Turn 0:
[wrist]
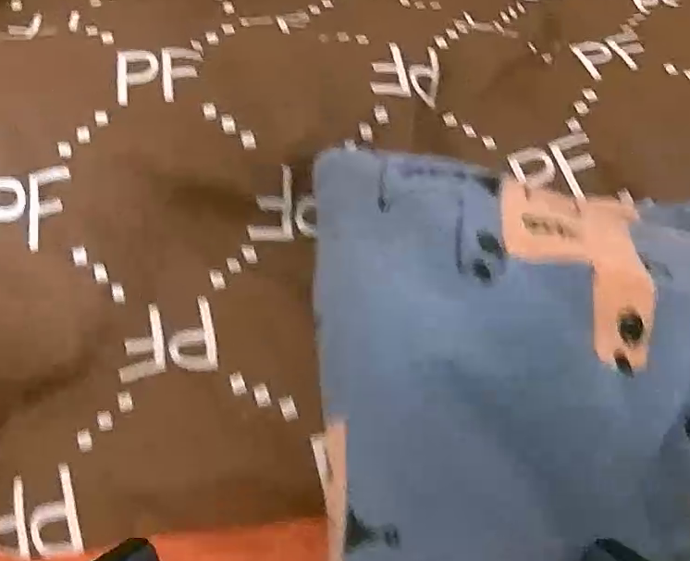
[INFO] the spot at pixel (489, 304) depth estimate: 6.3 inches
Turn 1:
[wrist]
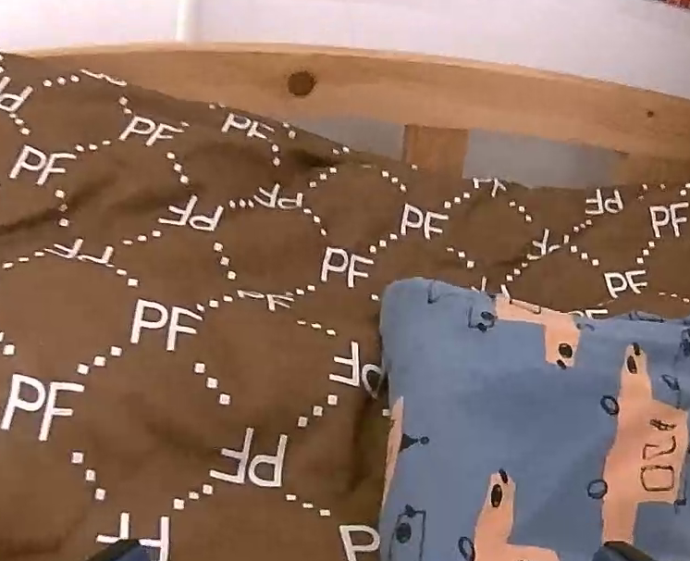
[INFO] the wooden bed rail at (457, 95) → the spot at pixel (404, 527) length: 14.3 inches
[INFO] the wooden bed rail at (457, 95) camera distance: 20.0 inches
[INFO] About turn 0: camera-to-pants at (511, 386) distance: 5.9 inches
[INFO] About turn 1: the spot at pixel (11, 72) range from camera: 15.5 inches
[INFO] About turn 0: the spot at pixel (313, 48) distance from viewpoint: 10.6 inches
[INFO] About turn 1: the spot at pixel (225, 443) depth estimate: 11.5 inches
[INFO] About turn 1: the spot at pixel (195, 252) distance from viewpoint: 14.6 inches
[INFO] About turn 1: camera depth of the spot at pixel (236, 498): 11.1 inches
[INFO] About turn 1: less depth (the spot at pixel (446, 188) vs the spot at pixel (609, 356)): the spot at pixel (609, 356)
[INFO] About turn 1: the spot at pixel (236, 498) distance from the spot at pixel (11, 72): 12.1 inches
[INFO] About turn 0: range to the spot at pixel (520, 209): 6.9 inches
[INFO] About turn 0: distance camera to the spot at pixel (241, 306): 8.8 inches
